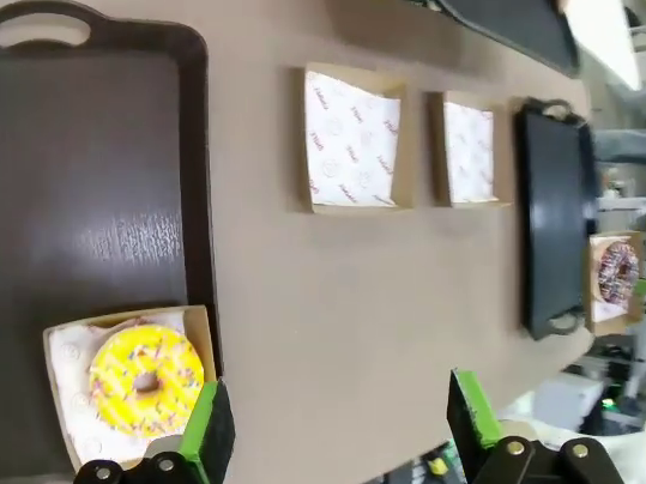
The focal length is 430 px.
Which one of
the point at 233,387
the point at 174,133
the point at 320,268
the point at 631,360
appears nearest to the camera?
the point at 174,133

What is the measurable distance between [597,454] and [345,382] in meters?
0.385

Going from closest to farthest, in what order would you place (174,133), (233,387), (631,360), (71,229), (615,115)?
(71,229)
(174,133)
(233,387)
(631,360)
(615,115)

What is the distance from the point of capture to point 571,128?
0.722 meters

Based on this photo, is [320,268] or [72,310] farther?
[320,268]

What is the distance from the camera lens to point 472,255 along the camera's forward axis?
0.557m

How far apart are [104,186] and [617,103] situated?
3.747 m

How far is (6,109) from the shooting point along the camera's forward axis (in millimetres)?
266

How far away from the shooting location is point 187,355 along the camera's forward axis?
0.322m

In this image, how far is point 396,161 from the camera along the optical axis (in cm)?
47.8

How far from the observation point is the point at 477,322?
569mm

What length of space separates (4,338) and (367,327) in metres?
0.357

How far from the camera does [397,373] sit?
489 mm

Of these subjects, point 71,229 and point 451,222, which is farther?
point 451,222

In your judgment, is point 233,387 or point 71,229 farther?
point 233,387

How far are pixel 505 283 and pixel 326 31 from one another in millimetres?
428

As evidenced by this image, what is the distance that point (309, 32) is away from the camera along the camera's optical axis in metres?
0.415

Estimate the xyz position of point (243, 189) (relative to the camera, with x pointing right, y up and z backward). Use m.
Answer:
(-0.071, 0.047, -0.385)

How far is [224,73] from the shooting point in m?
0.369

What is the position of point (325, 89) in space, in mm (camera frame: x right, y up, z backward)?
(2, 155, -422)

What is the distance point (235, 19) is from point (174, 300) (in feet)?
0.867

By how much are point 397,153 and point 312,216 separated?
0.132 meters

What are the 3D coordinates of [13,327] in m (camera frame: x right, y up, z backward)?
(-0.243, -0.065, -0.275)
